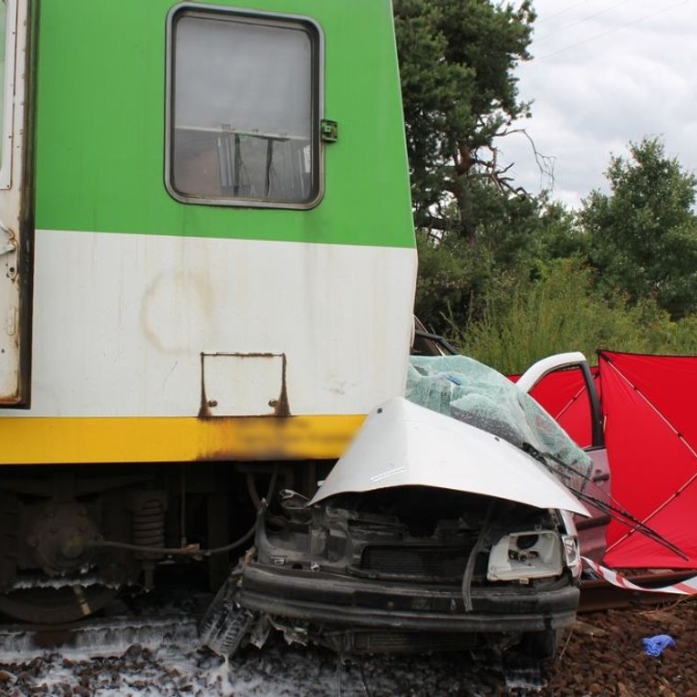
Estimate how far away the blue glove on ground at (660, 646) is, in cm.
504.7
